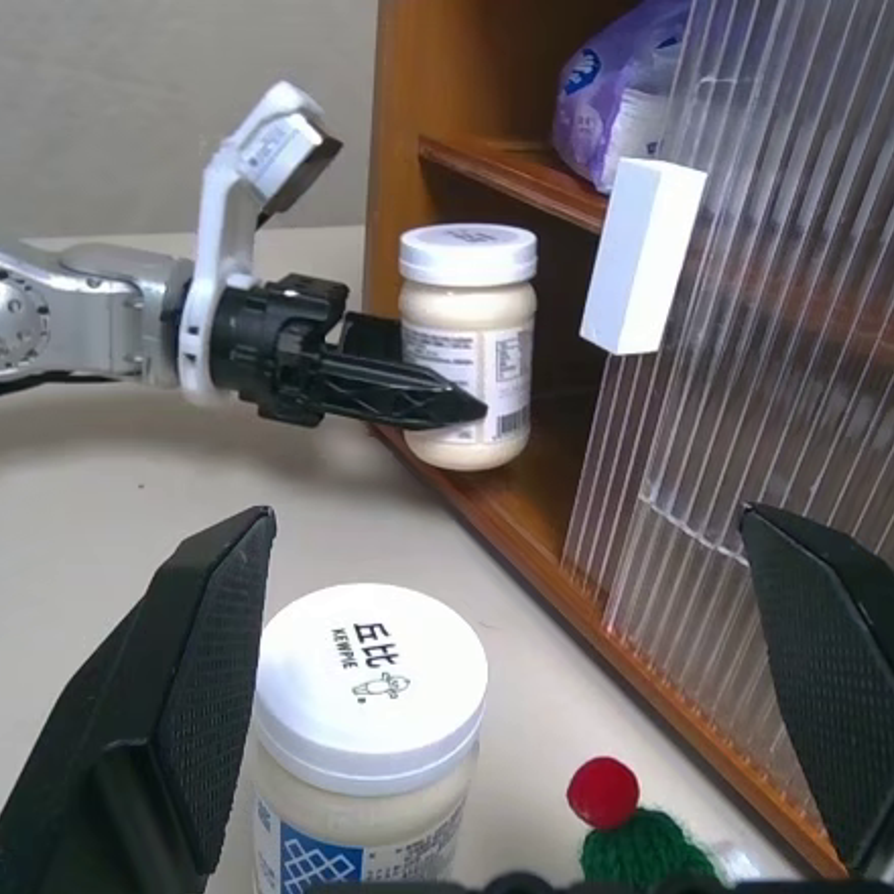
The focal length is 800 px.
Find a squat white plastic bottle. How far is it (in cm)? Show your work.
Position in the image: (466, 295)
Opposite edges: (468, 224), (468, 470)
Size in pixels = 470 - 224 = 246 px
True size ≈ 10.4 cm
Distance from the camera = focal length × true size / size in pixels = 800 × 10.4 / 246 = 33.8 cm
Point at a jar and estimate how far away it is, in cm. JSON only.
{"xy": [370, 671], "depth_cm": 17.8}
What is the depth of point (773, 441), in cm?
22.6
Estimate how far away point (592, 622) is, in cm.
30.3
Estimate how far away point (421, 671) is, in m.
0.180
